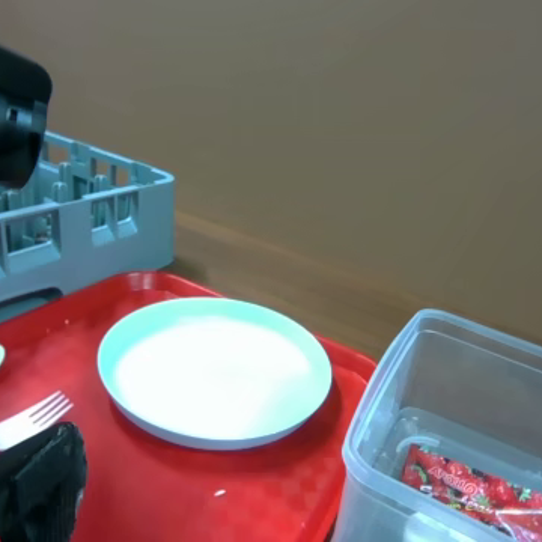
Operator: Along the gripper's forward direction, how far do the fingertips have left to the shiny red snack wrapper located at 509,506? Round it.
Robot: 15 cm
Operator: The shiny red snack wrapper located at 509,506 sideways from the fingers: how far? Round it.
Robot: 12 cm right
